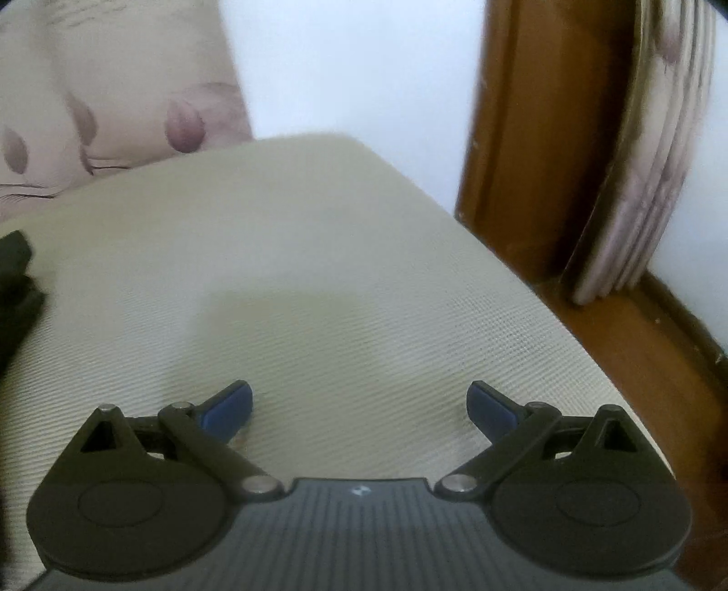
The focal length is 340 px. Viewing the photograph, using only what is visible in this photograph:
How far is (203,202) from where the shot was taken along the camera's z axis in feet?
0.974

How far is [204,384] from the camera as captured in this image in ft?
0.506

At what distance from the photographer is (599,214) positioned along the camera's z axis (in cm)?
78.1

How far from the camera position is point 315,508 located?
50mm

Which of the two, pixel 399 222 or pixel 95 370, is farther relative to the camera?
pixel 399 222

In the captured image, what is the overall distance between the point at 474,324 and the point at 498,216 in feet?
2.296

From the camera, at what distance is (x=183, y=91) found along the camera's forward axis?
344mm

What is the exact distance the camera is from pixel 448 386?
0.159 m

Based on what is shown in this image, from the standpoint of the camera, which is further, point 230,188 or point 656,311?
point 656,311

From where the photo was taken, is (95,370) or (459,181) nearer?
(95,370)

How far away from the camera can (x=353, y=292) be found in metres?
0.206

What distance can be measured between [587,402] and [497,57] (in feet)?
2.069

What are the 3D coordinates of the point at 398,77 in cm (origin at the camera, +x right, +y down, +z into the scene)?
(5.5, -38.0, 46.2)

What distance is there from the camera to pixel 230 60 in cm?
34.5

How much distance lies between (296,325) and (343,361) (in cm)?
3.6

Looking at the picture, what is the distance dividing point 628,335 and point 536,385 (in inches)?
45.64

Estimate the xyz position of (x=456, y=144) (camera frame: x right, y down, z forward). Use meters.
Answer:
(0.180, -0.324, 0.596)

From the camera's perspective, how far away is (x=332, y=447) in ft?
0.443

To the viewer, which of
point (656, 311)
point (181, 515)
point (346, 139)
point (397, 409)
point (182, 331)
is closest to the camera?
point (181, 515)

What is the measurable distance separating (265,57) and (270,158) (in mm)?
171

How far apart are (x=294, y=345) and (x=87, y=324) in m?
0.156

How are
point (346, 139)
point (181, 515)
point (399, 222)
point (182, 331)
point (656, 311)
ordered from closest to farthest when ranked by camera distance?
point (181, 515), point (182, 331), point (399, 222), point (346, 139), point (656, 311)

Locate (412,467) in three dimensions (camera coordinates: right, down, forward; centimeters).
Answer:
(2.0, 6.6, 13.0)
